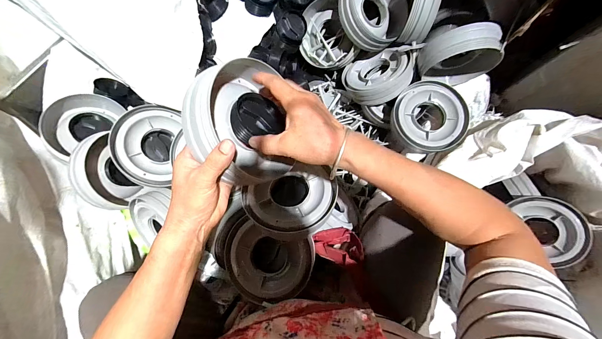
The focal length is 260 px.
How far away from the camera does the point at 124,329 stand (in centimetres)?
26.9

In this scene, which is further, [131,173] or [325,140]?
[131,173]

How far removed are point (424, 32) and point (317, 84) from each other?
259 millimetres

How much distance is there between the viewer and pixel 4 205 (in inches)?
16.00

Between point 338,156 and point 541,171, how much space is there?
73.4cm

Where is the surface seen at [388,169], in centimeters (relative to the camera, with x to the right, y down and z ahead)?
(9.3, 0.0, 27.5)

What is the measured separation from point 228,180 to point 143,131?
285 mm

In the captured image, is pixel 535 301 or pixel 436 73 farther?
pixel 436 73

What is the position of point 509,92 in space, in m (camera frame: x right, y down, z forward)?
(0.586, -0.216, 0.727)

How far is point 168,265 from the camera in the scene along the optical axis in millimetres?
286

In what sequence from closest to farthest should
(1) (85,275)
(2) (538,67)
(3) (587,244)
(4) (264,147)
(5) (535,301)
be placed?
1. (5) (535,301)
2. (4) (264,147)
3. (1) (85,275)
4. (3) (587,244)
5. (2) (538,67)

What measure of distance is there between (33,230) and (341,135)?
20.92 inches

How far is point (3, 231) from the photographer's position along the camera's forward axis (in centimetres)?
38.6

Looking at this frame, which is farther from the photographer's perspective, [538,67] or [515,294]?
[538,67]

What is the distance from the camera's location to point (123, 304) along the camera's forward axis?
27.9 cm

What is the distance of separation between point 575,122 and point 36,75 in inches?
49.33

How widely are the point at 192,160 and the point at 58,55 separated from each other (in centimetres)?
63.3

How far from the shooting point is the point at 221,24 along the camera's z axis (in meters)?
0.637

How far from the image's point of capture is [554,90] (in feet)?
2.134

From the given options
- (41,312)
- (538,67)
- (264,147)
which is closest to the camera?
(264,147)

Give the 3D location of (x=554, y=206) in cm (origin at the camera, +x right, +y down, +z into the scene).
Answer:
(59.5, 8.7, 60.6)

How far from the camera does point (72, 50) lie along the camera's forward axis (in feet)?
2.098

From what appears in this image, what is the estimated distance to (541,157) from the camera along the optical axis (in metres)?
0.683
